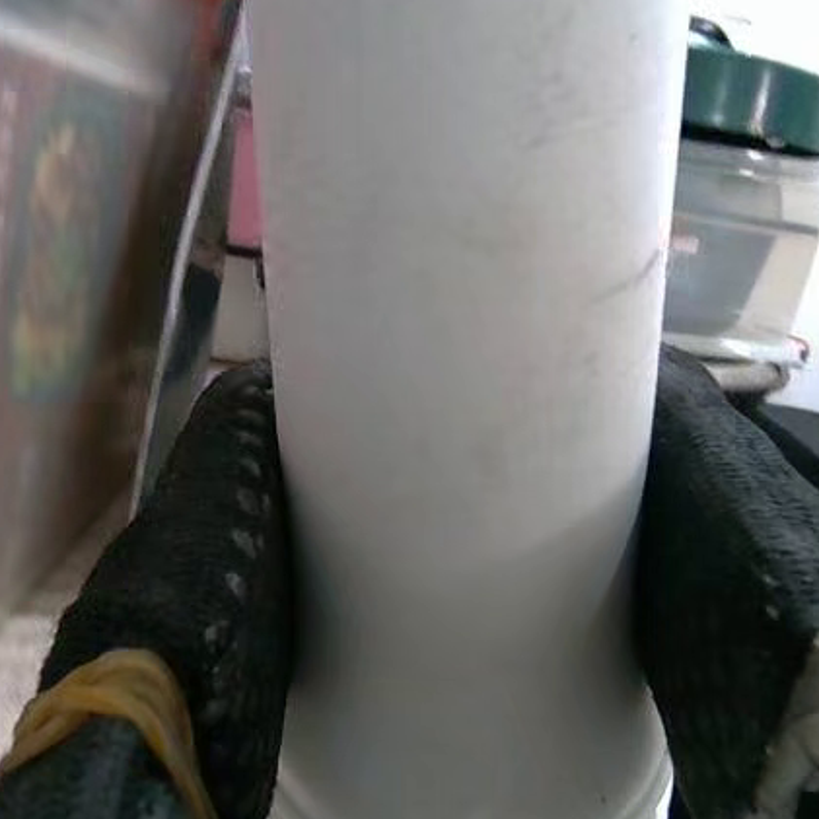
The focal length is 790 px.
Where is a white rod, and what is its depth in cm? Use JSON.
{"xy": [469, 69], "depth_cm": 5.6}
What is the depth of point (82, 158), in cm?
24.7
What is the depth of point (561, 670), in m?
0.071
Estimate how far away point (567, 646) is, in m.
0.070
